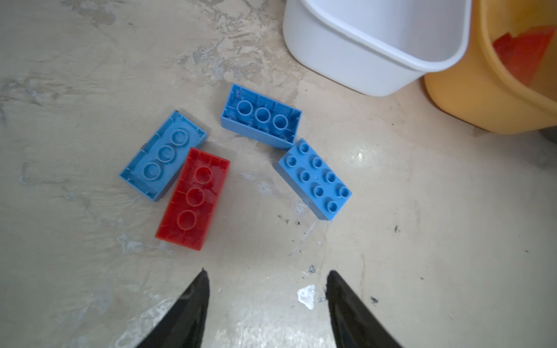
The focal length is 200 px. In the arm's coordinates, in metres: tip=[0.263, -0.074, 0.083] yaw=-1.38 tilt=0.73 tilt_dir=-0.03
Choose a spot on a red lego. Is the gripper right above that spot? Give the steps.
Red lego: at (193, 199)
Spot straight below the gripper: (249, 255)
Error right in the picture ≈ -0.045 m
Error up in the picture ≈ 0.041 m
Picture right, in the arm's axes = (cos(yaw), sin(yaw)) = (cos(-1.38), sin(-1.38)) = (0.190, -0.982)
Picture up, in the arm's axes = (-sin(yaw), cos(yaw)) = (0.982, 0.190)
Move = error right × picture right + error up × picture up = -0.045 × (0.190, -0.982) + 0.041 × (0.982, 0.190) = (0.032, 0.052) m
New position = tip + move = (0.263, -0.074) + (0.032, 0.052) = (0.295, -0.022) m
Length of the move = √(0.032² + 0.052²) = 0.061 m
Lined up (within 0.02 m)? 0.061 ≥ 0.02, so no
